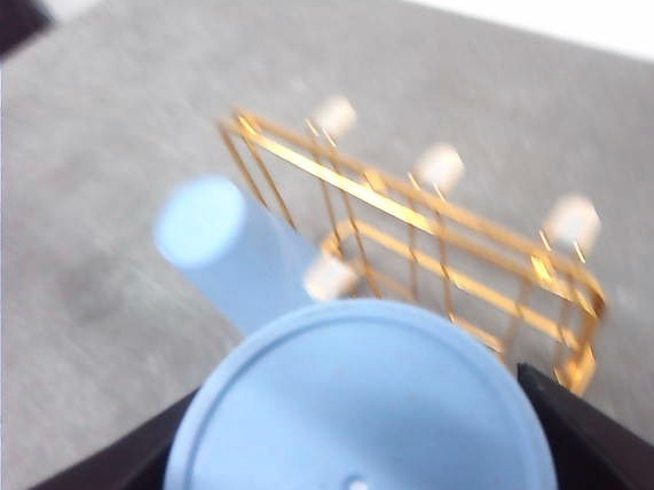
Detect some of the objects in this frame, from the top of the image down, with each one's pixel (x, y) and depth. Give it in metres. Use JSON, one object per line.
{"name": "gold wire rack", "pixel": [403, 240], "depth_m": 0.447}
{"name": "light blue cylinder", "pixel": [247, 261], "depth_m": 0.301}

